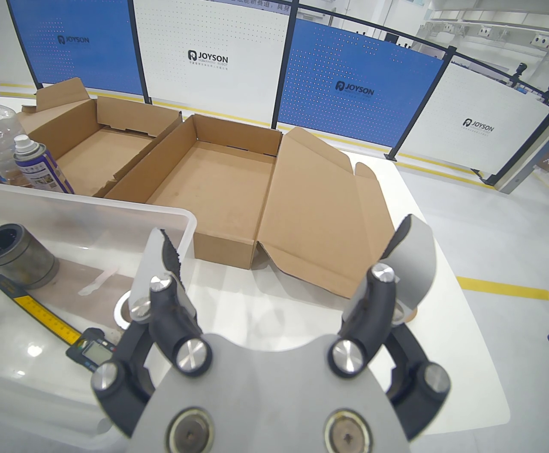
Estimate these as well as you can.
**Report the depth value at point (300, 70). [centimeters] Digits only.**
196

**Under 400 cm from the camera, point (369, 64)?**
Yes

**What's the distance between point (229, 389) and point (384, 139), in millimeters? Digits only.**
2768

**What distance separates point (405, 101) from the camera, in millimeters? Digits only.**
2008

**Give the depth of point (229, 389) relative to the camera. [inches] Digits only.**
2

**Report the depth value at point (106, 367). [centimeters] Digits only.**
6

